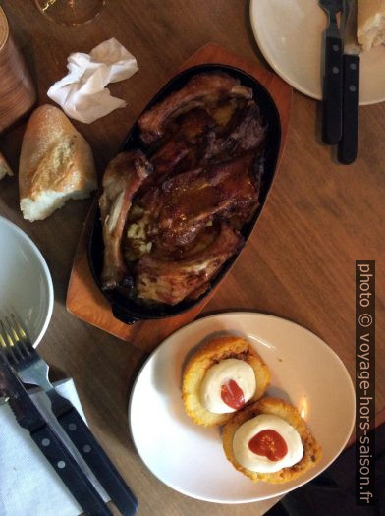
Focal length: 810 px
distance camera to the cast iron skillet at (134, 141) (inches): 29.2
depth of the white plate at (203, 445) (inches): 31.6
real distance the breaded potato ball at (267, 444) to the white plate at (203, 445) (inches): 2.9
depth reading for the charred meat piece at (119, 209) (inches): 27.9
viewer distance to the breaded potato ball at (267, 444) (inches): 29.9
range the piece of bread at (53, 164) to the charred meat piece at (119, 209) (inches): 3.1
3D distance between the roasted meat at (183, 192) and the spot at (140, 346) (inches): 6.3
